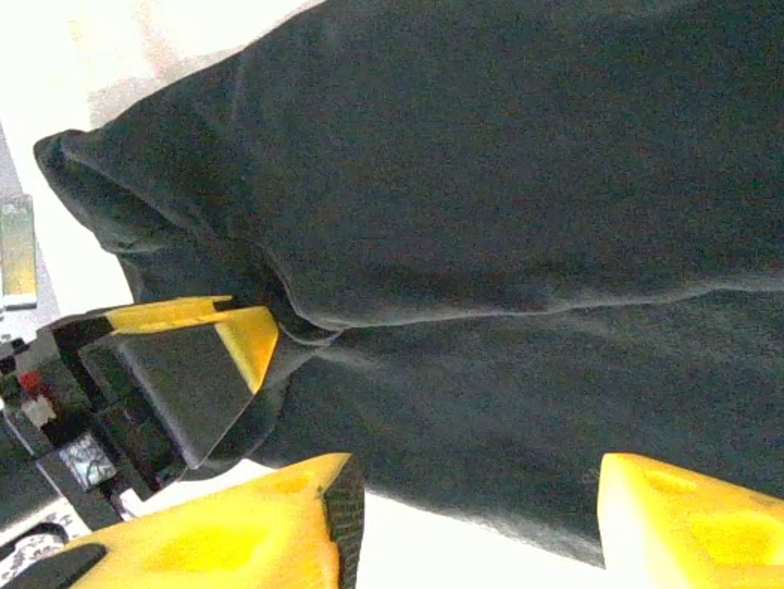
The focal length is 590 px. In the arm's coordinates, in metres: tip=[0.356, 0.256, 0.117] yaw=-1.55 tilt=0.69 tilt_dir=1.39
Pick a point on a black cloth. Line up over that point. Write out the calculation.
Black cloth: at (590, 186)
Going straight down, the gripper lands at: (702, 294)
Offset right in the picture ≈ -0.037 m
Offset up in the picture ≈ 0.027 m
Picture right, in the arm's axes = (cos(yaw), sin(yaw)) = (cos(-1.55), sin(-1.55)) = (0.021, -1.000)
Picture up, in the arm's axes = (-sin(yaw), cos(yaw)) = (1.000, 0.021)
Move = offset right × picture right + offset up × picture up = -0.037 × (0.021, -1.000) + 0.027 × (1.000, 0.021) = (0.026, 0.038) m
New position = tip + move = (0.356, 0.256) + (0.026, 0.038) = (0.382, 0.294) m
Distance to move = √(0.026² + 0.038²) = 0.046 m
Lined up before the move (within 0.02 m)? 0.046 ≥ 0.02, so no
